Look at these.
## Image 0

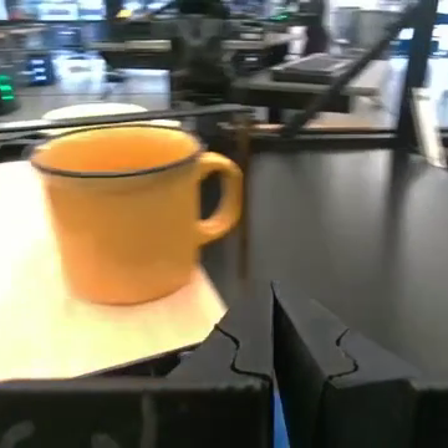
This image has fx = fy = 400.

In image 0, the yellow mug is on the left.
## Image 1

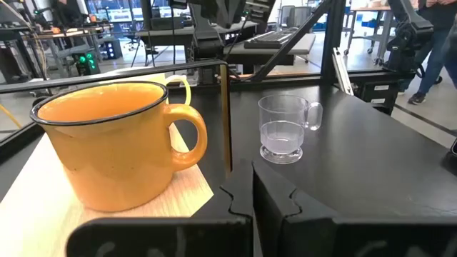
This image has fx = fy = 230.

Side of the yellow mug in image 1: left.
